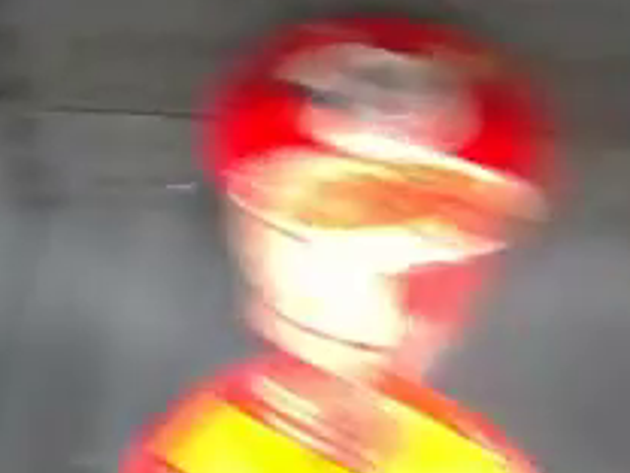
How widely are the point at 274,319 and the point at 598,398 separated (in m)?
0.130

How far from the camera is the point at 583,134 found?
45.7 cm

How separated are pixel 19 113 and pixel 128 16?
0.072 m

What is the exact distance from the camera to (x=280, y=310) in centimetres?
39.5

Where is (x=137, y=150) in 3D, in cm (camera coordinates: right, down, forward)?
(-8.2, -3.9, 45.0)

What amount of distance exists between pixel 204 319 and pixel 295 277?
0.060m

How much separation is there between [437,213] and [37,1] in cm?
18.0

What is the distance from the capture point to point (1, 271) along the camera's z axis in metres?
0.426

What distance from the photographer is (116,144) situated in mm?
447

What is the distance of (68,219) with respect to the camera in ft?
1.459

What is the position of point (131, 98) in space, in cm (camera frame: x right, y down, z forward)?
(-8.1, -6.0, 43.1)

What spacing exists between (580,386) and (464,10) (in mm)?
154

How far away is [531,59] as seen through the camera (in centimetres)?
42.3

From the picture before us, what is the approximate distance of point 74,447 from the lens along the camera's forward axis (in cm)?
37.2

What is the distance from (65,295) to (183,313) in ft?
0.171

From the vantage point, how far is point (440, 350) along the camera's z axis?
407 millimetres

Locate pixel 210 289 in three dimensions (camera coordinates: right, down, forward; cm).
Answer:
(-4.6, 2.3, 42.6)

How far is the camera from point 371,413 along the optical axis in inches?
10.41
